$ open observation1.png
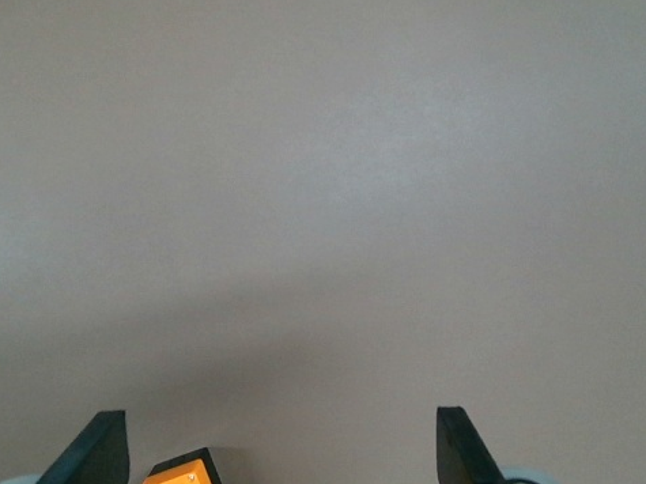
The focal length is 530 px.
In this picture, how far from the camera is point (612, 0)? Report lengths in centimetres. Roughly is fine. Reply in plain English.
Estimated at 60 cm.
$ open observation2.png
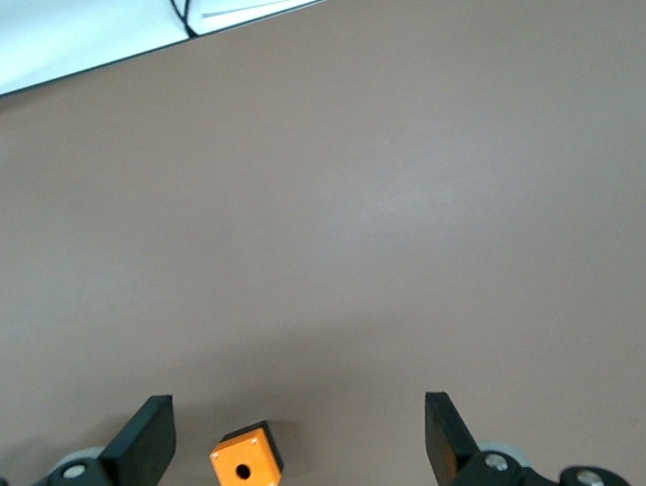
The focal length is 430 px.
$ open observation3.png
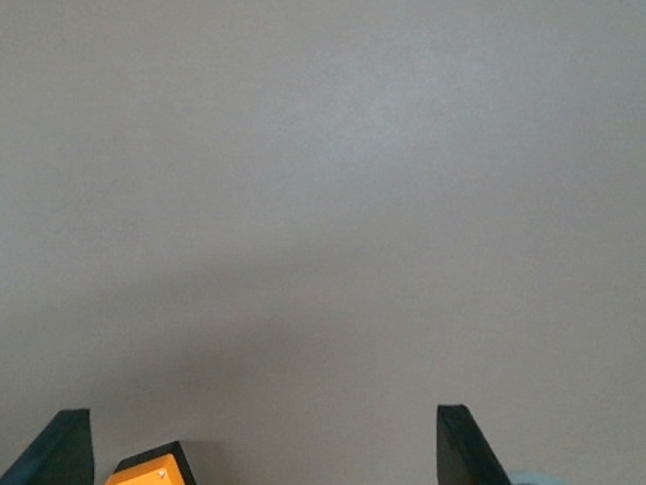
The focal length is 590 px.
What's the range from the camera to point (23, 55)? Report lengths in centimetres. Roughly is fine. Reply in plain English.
I'd say 60 cm.
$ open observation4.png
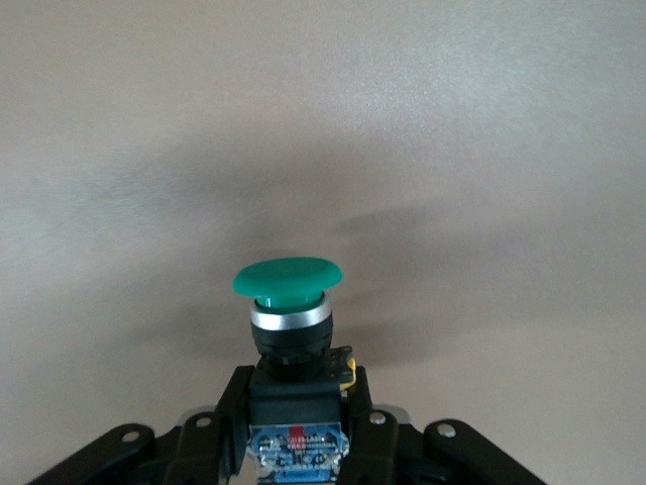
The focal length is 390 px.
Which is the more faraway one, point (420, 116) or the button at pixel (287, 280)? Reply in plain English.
Point (420, 116), I'd say.
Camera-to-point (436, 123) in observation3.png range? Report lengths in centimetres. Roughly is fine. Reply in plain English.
Roughly 62 cm.
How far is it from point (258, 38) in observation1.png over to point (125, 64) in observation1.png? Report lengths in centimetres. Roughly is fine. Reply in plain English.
Roughly 16 cm in a straight line.
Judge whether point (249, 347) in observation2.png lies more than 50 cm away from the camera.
Yes.
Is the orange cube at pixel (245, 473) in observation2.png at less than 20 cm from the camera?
No.
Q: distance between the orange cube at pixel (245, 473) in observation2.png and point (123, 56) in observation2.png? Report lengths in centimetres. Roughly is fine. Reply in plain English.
66 cm or so.
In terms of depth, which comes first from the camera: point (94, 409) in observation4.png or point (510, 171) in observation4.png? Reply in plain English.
Point (510, 171) in observation4.png is closer to the camera.
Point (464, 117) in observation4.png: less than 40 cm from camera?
Yes.
